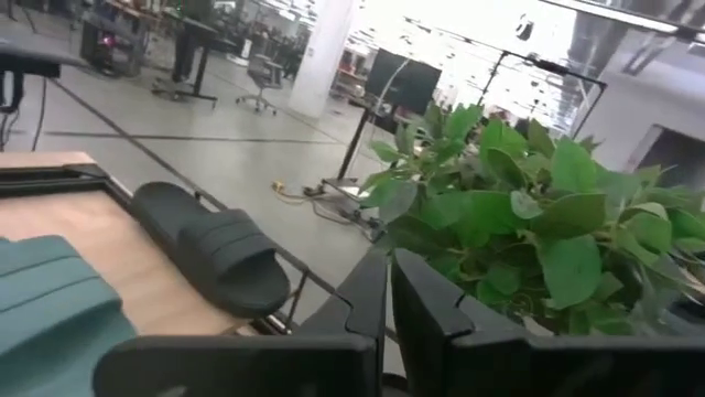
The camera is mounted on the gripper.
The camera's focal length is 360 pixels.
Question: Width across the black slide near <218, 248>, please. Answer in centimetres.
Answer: 9.1cm.

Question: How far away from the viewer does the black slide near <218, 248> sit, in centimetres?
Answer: 35.6cm.

